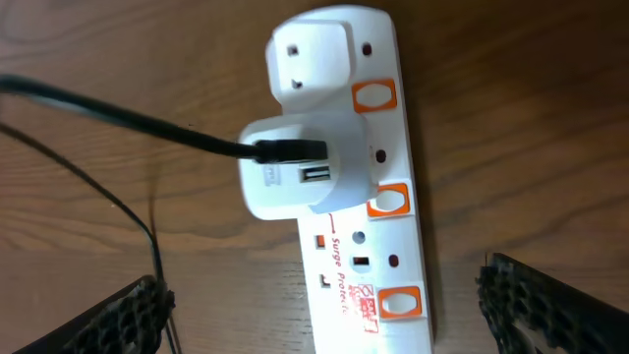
Suppose each object is pasted where the other one was. Is the orange switch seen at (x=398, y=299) now to the left or right of the charger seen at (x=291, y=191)?
1. left
2. right
=> 1. left
Which way should I push the charger to get it closer to the orange switch: right or left, from the camera's view?
1. left
2. right
=> 2. right
Scanning the photo from top to bottom, which of the orange switch or the charger would you reach last?
1. the orange switch
2. the charger
=> 1. the orange switch
If a horizontal line sweeps up the photo from its bottom edge, which would it touch first, the white power strip or the charger?
1. the white power strip
2. the charger
=> 2. the charger
